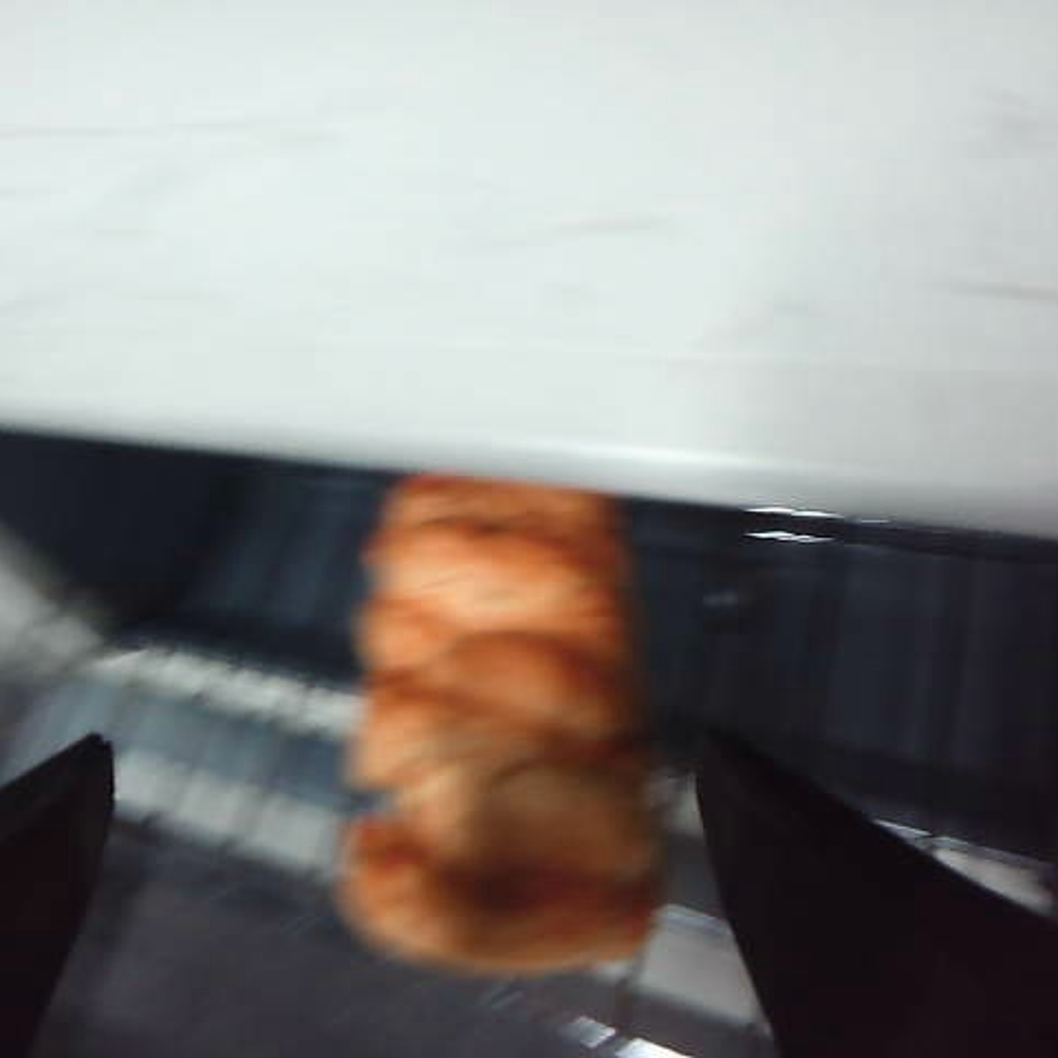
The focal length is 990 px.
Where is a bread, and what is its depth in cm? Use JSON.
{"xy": [541, 920], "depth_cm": 15.2}
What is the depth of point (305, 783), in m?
0.321
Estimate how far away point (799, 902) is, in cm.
9.6
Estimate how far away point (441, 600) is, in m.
0.178
